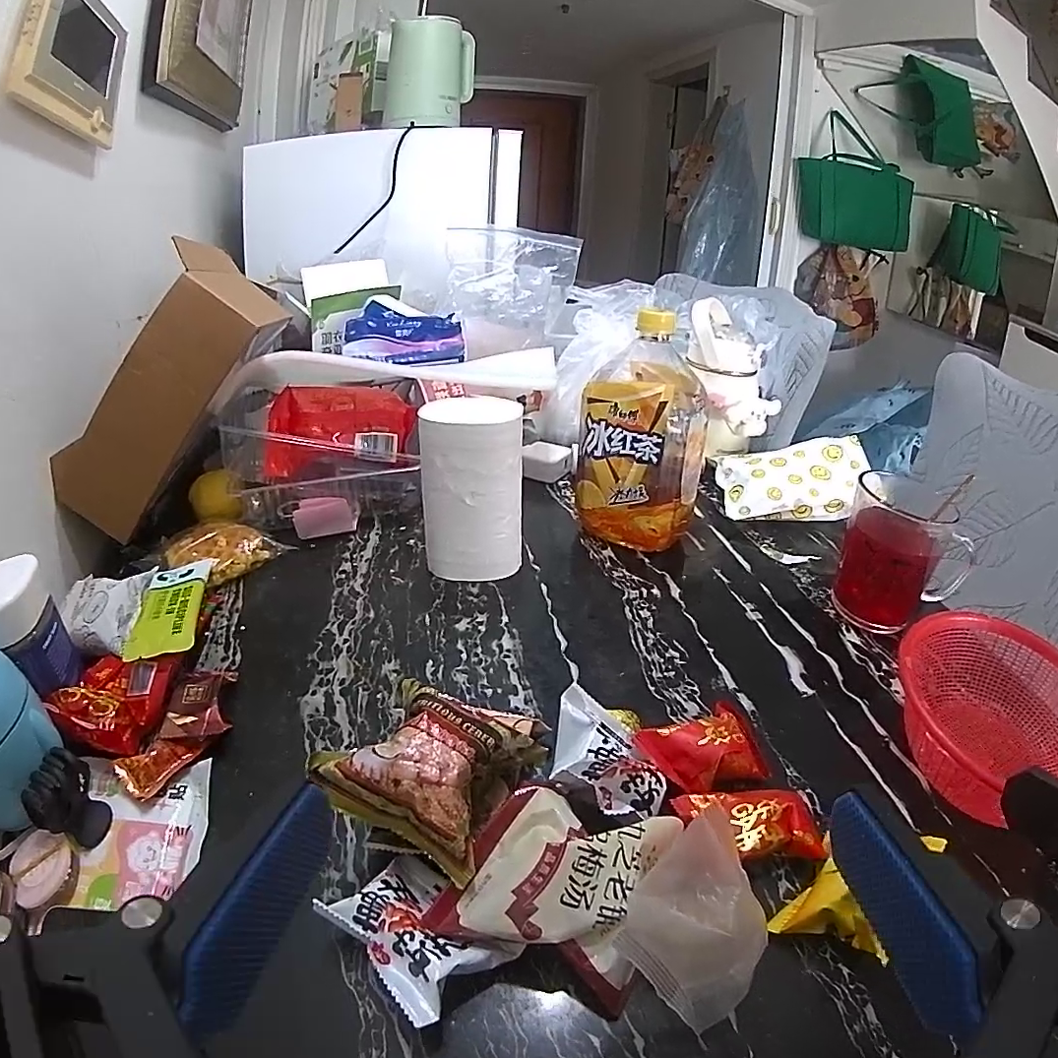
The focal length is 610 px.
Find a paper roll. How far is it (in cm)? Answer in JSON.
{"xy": [470, 440], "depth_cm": 39.3}
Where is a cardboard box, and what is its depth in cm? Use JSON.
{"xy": [214, 320], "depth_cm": 37.1}
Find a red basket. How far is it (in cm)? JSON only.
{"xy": [996, 702], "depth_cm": 36.6}
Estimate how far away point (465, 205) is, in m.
0.888
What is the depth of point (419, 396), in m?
0.526
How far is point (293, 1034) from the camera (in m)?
0.186
